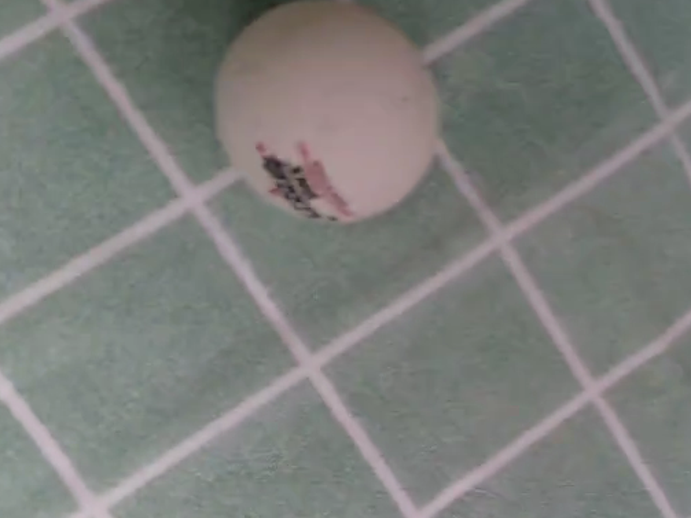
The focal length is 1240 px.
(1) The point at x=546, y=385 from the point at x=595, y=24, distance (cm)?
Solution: 8.0
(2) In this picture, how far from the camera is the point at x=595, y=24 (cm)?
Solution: 26.9
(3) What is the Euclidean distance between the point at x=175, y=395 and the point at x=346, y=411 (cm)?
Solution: 3.3
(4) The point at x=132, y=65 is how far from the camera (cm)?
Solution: 24.8
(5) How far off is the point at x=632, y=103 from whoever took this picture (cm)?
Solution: 27.0
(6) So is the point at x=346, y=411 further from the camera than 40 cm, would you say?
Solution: No.
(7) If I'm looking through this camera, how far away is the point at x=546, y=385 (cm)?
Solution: 26.2
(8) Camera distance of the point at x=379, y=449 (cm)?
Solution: 25.4
